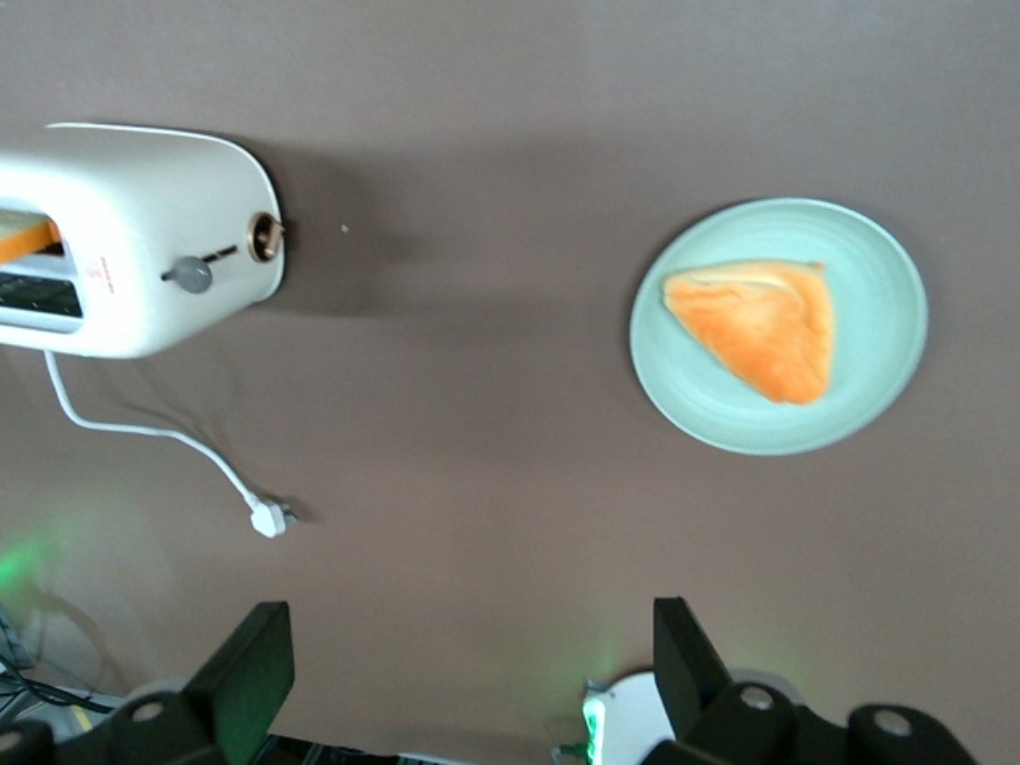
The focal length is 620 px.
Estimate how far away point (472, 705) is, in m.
0.745
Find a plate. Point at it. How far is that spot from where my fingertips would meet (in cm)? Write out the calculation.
Where the fingertips would meet: at (478, 595), depth ≈ 15.5 cm
Plate: at (877, 287), depth ≈ 42.4 cm
Ahead = object depth − fingertip depth = 42.4 − 15.5 = 26.9 cm
Right of the fingertips ≈ 26.0 cm
Down from the fingertips ≈ -12.0 cm
Distance = √(ahead² + right² + down²) = √(26.9² + 26.0² + (-12.0)²) = 39.3 cm
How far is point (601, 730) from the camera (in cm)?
65.8
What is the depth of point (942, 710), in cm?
59.2
